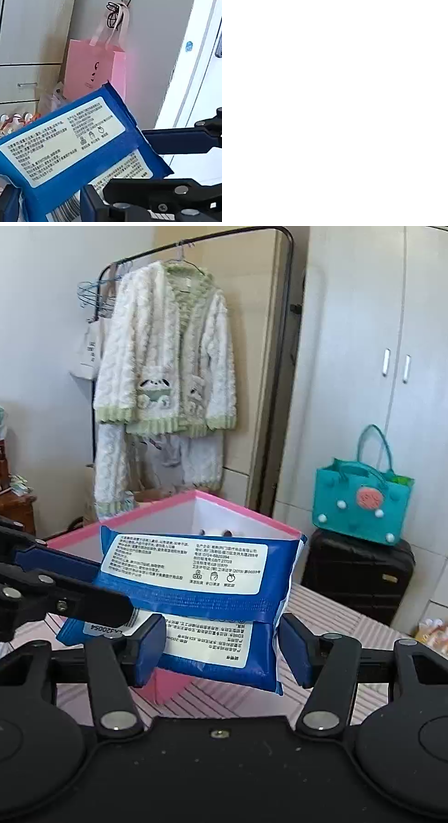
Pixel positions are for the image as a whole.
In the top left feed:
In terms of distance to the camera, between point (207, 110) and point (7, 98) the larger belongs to point (7, 98).
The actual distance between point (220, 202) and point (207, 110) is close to 107.0 cm.
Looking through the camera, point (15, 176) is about 15.4 cm away.
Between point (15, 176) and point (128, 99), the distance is 100.9 cm.
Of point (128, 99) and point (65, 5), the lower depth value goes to point (128, 99).
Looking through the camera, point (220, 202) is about 13.8 cm away.
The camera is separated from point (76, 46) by 126.0 cm.
